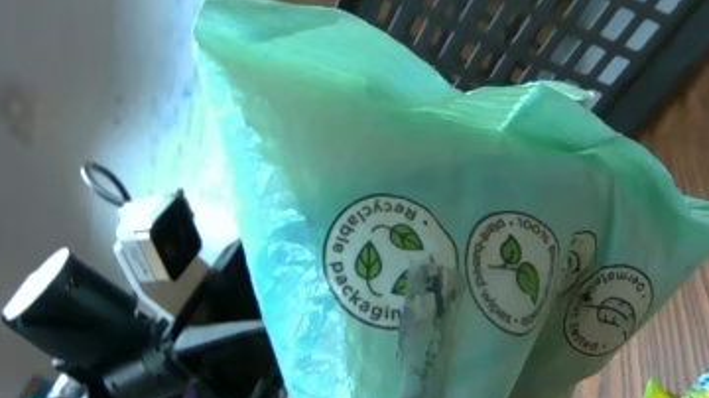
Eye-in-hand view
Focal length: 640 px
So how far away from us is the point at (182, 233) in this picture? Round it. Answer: Approx. 41cm.
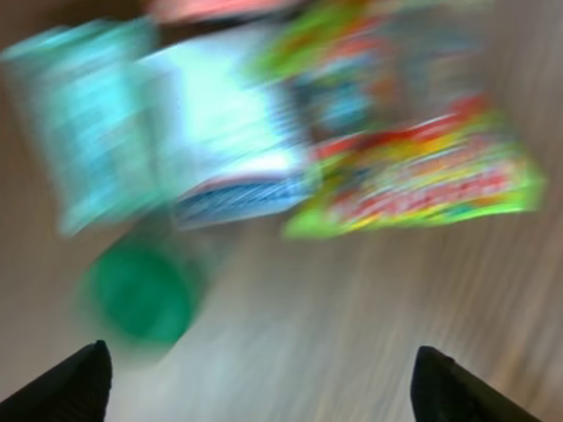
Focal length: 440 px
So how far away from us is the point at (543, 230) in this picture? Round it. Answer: Approx. 29cm.
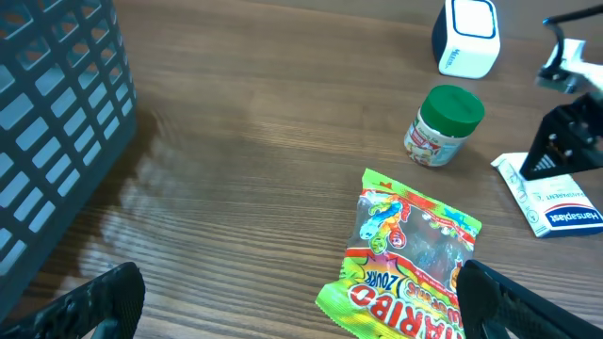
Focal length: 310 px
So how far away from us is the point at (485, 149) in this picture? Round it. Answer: Approx. 43cm.
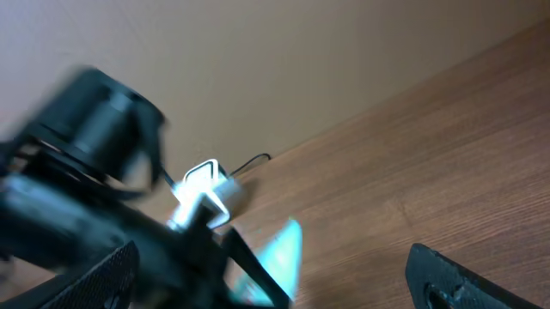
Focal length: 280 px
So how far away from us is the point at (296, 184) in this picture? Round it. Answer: Approx. 49cm.
